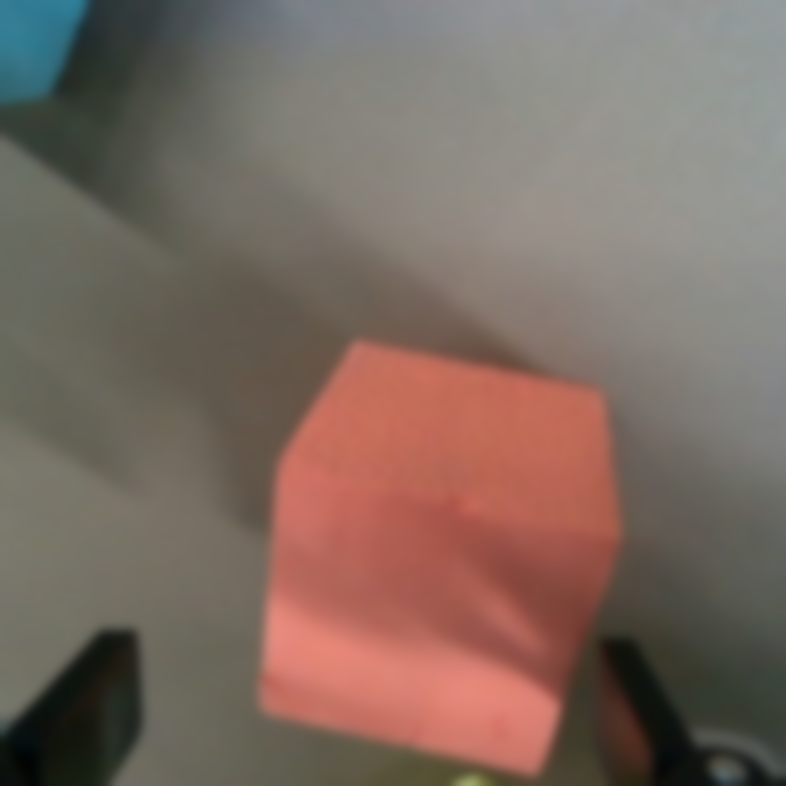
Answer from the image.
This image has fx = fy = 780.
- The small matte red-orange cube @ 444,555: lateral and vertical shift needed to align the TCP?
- 0.015 m right, then 0.035 m up
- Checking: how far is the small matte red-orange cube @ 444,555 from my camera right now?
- 0.135 m
